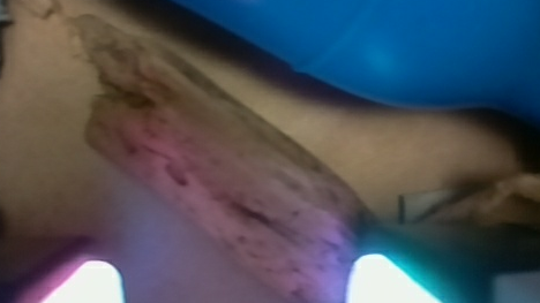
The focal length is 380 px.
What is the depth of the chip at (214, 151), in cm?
6.1
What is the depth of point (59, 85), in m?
0.066
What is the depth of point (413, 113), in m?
0.072
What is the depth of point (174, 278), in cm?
7.1
